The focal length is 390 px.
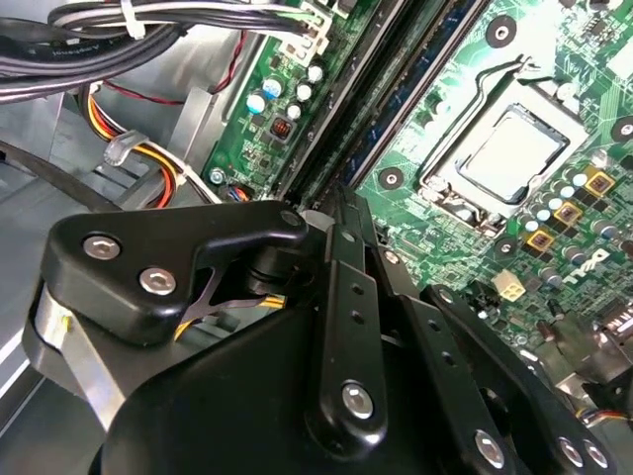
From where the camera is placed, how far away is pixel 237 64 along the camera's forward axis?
0.174 meters

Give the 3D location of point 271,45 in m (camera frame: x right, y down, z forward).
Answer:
(-0.018, -0.078, 0.161)

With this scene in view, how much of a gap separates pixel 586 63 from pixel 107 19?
0.587 ft

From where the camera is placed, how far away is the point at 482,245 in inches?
8.21

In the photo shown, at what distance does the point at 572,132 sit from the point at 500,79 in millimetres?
40

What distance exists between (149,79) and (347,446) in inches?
7.27

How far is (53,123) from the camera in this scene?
140 millimetres

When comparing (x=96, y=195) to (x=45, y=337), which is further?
(x=96, y=195)

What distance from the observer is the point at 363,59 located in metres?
0.146

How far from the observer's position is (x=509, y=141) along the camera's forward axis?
0.571 feet

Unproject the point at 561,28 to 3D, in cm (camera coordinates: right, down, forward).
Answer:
(9.8, -8.2, 15.5)

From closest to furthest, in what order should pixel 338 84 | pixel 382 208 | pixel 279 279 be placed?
pixel 279 279, pixel 338 84, pixel 382 208

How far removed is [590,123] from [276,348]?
178 mm

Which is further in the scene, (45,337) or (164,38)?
(164,38)

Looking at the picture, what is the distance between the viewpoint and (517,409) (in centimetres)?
9.3

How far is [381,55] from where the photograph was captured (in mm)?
159

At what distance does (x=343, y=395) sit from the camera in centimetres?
6.4

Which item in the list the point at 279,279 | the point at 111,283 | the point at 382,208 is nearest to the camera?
the point at 111,283

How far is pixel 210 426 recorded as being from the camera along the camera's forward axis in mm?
57

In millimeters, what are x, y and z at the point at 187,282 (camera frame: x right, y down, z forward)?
(-25, 10, 77)

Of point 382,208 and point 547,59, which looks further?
point 382,208

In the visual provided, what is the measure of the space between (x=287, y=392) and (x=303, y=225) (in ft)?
0.193

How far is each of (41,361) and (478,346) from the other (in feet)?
0.348
